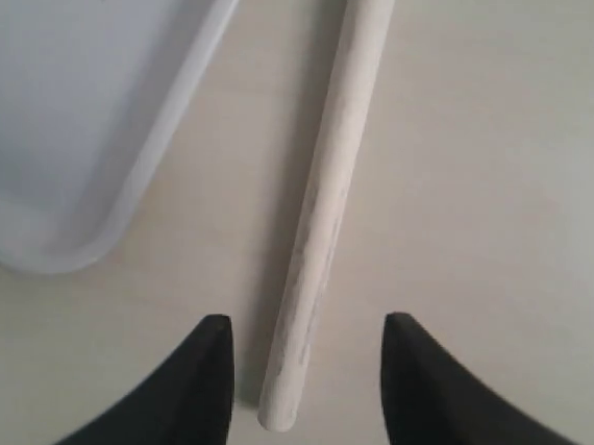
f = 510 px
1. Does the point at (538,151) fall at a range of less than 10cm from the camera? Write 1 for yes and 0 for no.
0
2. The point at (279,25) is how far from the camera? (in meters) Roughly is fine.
0.16m
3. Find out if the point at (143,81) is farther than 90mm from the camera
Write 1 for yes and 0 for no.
1
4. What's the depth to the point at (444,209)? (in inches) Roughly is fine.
7in
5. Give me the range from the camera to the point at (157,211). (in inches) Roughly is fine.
7in
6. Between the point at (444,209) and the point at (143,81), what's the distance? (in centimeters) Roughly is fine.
11cm
